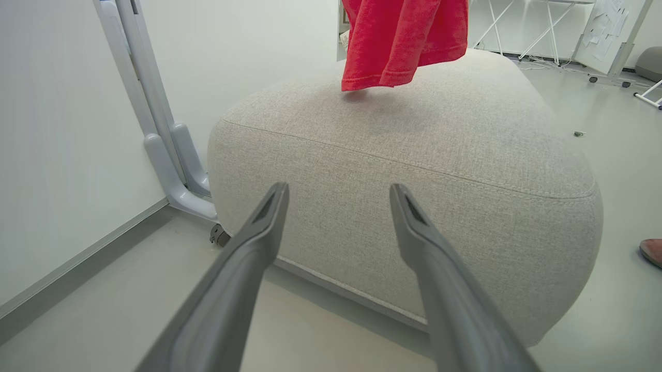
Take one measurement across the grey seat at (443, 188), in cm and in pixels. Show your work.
Physical span ≈ 49.7 cm
Opposite edges: (207, 150), (602, 214)
Span in the image = sqrt((602 - 207)^2 + (214 - 150)^2) = 400 px
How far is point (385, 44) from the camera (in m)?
0.314
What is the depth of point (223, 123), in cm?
38.6
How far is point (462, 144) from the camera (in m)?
0.281
